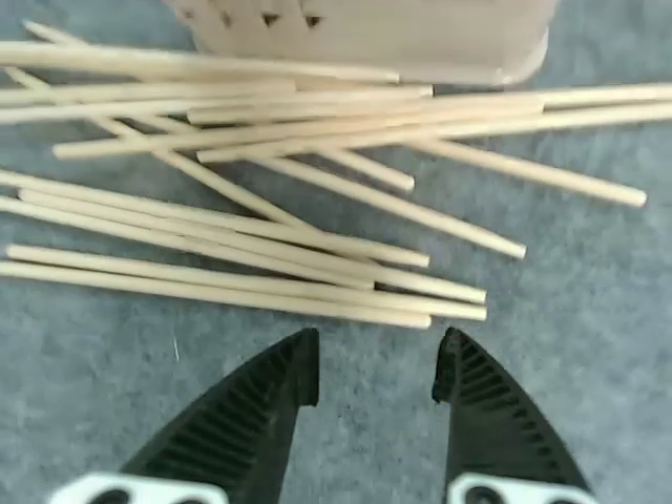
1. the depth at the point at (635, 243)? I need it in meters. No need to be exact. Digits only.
0.17
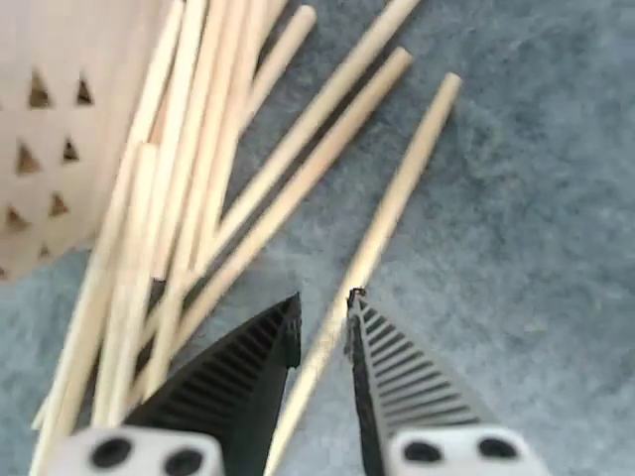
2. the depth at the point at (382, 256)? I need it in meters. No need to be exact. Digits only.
0.15
